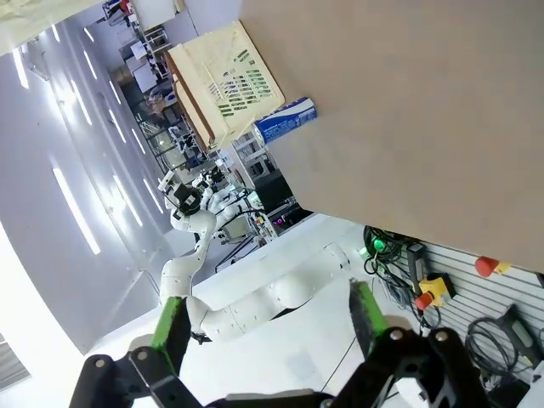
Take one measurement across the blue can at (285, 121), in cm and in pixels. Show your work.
Actual size ≈ 4.8 cm
Opposite edges: (279, 109), (290, 130)
Apparent size = sqrt((290 - 279)^2 + (130 - 109)^2) = 24 px
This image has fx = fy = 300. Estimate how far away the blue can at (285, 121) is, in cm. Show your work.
Depth = focal length * actual size / apparent size = 300 * 4.8 / 24 = 60.0 cm
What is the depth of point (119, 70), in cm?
537.0
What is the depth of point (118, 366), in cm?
8.8
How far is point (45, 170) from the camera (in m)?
2.60
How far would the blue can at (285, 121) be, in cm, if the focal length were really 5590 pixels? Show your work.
Depth = focal length * actual size / apparent size = 5590 * 4.8 / 24 = 1118.0 cm
